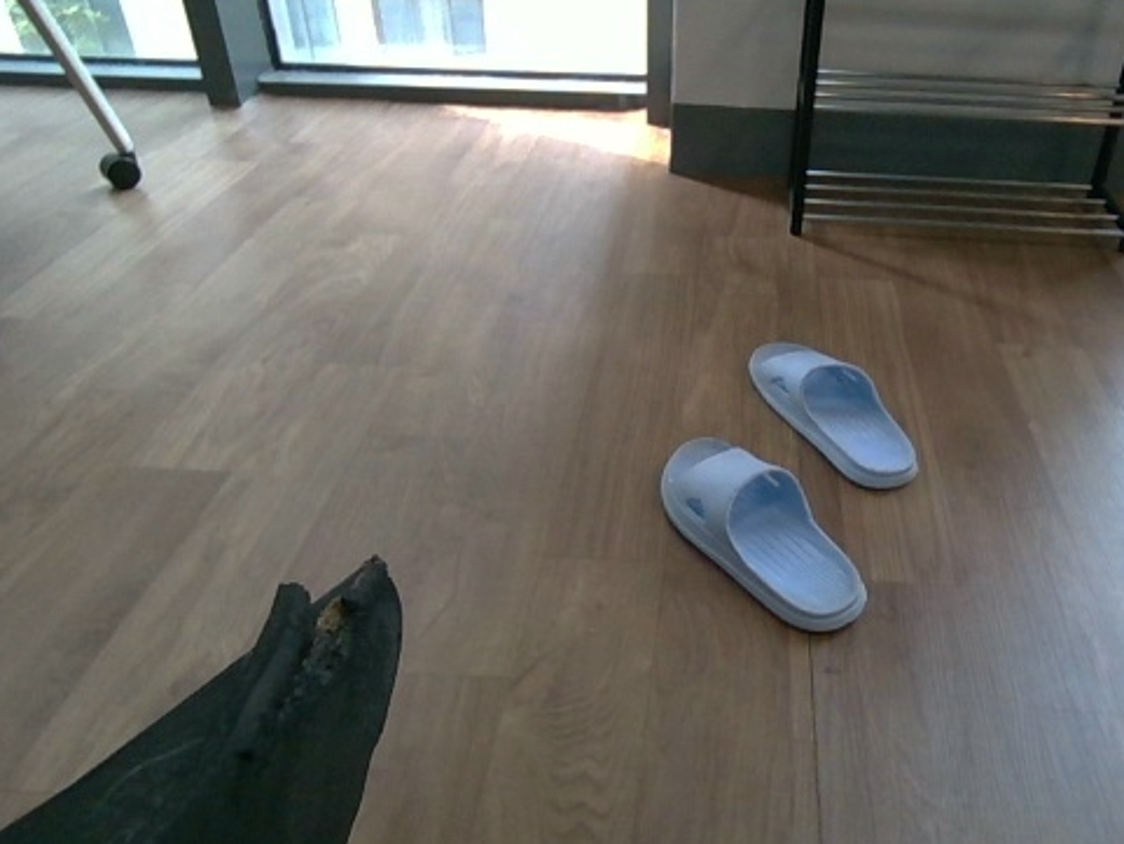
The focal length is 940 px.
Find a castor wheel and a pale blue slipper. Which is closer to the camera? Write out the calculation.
Castor wheel: at (122, 174), depth ≈ 149.7 cm
Pale blue slipper: at (737, 503), depth ≈ 76.8 cm
Depths: 76.8 < 149.7
Closer: pale blue slipper
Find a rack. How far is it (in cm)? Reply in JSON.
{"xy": [1085, 209], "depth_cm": 147.8}
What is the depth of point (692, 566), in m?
0.809
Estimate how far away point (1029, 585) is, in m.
0.797
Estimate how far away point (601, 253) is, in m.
1.312
